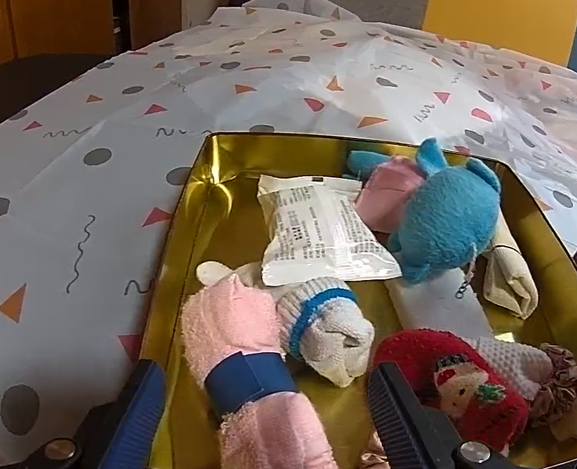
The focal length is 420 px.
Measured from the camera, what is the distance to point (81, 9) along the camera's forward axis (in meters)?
0.916

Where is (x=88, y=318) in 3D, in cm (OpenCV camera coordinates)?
(-13.0, 5.4, 24.4)

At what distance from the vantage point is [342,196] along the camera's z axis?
0.960 ft

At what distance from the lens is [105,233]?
1.007 feet

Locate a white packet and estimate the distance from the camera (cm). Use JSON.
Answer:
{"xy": [323, 238], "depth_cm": 25.4}

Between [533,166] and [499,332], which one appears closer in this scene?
[499,332]

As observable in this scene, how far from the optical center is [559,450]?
0.192 m

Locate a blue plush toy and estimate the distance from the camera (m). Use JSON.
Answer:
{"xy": [446, 217], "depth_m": 0.234}

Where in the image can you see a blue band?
(249, 380)

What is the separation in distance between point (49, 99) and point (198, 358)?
50.3 centimetres

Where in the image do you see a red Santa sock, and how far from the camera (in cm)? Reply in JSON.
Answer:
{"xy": [459, 387], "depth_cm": 17.4}

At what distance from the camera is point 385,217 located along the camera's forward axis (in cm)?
29.7

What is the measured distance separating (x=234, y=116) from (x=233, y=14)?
1.874ft

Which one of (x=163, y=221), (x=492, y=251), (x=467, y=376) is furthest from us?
(x=163, y=221)

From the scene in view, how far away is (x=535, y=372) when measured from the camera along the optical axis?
0.202 metres

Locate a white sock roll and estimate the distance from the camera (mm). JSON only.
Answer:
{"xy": [323, 333], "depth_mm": 198}

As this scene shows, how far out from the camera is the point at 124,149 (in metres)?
0.403

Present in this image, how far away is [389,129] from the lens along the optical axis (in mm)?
446

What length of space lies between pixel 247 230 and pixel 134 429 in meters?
0.243

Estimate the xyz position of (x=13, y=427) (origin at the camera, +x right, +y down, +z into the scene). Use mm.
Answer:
(-156, 109, 181)

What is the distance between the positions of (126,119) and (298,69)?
0.242m

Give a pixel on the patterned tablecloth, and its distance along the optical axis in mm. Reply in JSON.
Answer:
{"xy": [31, 224], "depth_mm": 307}

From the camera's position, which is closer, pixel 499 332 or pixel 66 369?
pixel 66 369
